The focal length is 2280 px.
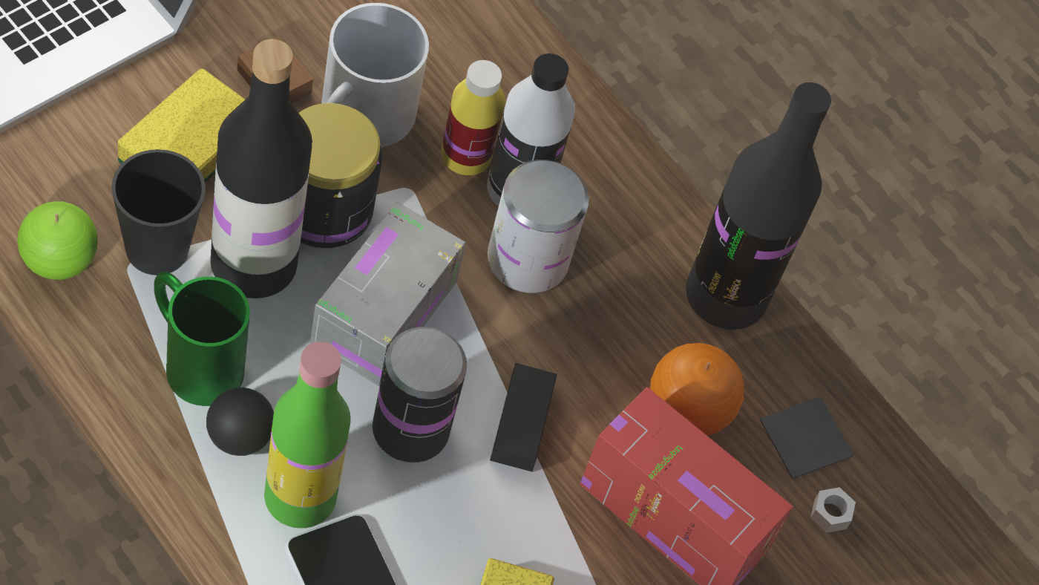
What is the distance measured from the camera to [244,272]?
1.945 metres

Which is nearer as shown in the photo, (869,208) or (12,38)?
(12,38)

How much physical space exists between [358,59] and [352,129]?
0.163 metres

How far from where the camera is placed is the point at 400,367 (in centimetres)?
182.6

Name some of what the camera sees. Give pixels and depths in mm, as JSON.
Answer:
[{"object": "tile", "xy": [806, 437], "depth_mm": 1987}, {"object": "box", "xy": [387, 289], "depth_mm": 1924}]

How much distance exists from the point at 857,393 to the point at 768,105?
54.82 inches

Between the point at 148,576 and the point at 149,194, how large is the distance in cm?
98.5

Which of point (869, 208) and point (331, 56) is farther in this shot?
point (869, 208)

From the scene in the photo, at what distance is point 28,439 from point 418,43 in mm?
1095

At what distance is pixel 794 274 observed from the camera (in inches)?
126.55

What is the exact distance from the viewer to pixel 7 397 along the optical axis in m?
2.936

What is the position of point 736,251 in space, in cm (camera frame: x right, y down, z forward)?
(18.4, -3.5, 193.5)

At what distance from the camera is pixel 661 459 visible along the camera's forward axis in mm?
1851

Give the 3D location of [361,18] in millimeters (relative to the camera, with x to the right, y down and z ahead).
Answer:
(-141, -246, 2046)

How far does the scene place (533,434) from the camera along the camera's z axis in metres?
1.928

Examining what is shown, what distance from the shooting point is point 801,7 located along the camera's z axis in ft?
11.379

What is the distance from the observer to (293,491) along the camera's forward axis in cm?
181.9
